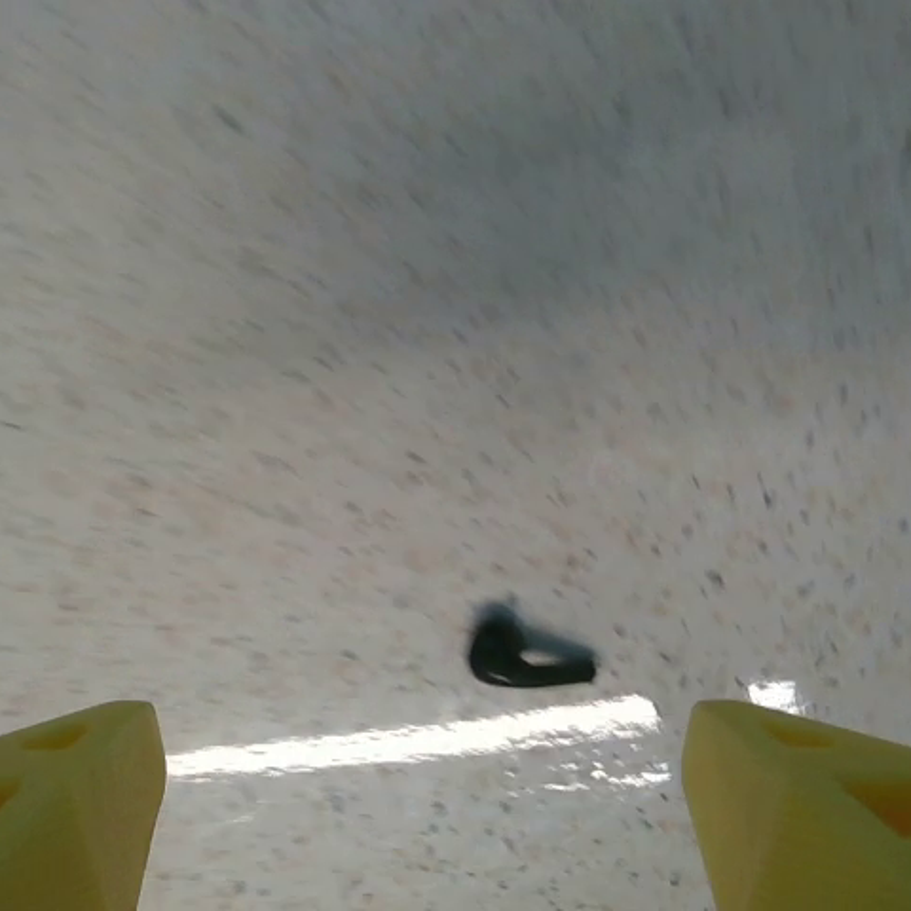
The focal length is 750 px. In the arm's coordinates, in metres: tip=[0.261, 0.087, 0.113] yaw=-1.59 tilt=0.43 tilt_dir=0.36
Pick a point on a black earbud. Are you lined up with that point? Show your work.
Black earbud: pixel (500, 655)
Going straight down, the gripper lands at: (484, 571)
Gap right in the picture ~ 0.004 m
Gap up in the picture ~ -0.020 m
Picture right, in the arm's axes = (cos(yaw), sin(yaw)) = (cos(-1.59), sin(-1.59)) = (-0.019, -1.000)
Picture up, in the arm's axes = (-sin(yaw), cos(yaw)) = (1.000, -0.019)
Move = gap right * picture right + gap up * picture up = 0.004 * (-0.019, -1.000) + (-0.020) * (1.000, -0.019) = (-0.020, -0.004) m
Goal = tip + move = (0.261, 0.087) + (-0.020, -0.004) = (0.241, 0.083) m
Length of the move = sqrt((-0.020)**2 + (-0.004)**2) = 0.02040 m
Lined up (within 0.02 m)? 0.02040 >= 0.02, so no
